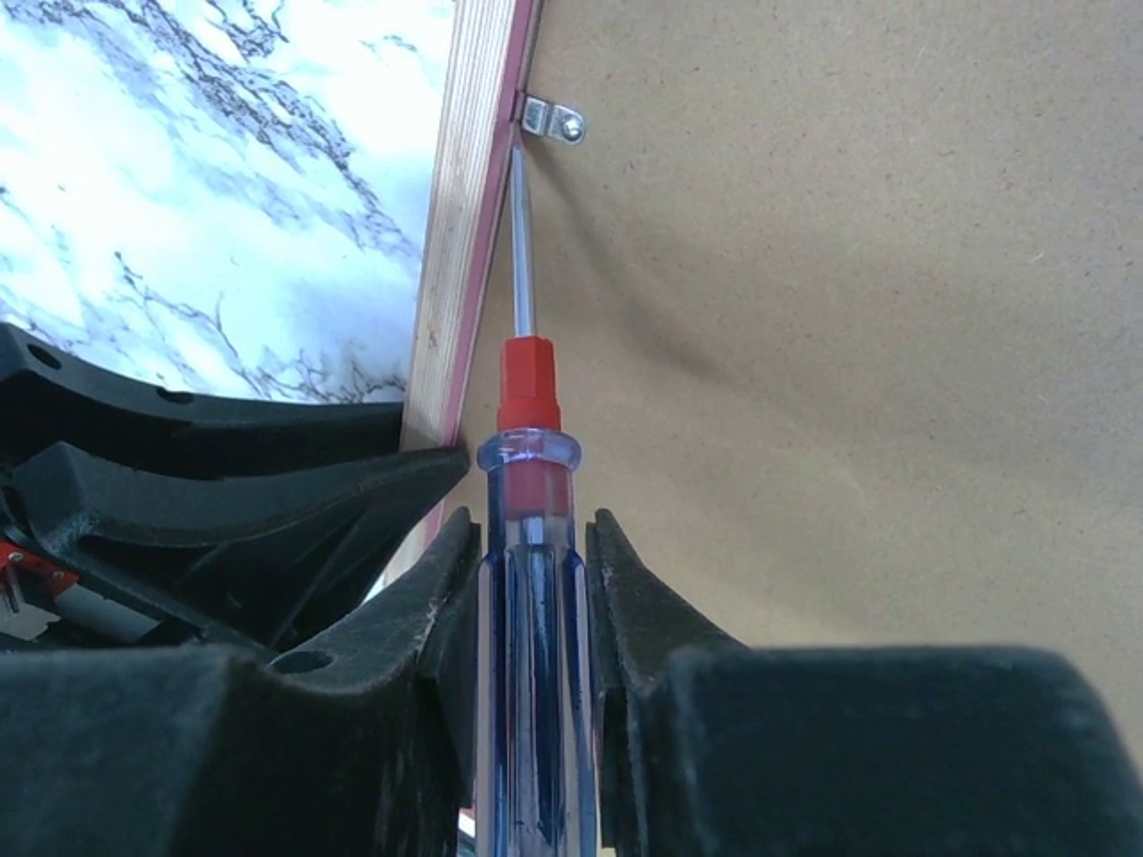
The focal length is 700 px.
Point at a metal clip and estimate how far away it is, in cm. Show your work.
Pixel: (545, 120)
Edges: (523, 112), (587, 129)
Apparent size = √((587 − 523)² + (129 − 112)²) = 66 px
Physical size ≈ 1.7 cm
Distance = focal length × physical size / apparent size = 700 × 1.7 / 66 = 18.0 cm
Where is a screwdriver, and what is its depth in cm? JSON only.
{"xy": [538, 798], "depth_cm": 10.5}
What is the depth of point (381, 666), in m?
0.068
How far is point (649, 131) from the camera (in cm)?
16.2
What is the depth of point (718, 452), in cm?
19.4
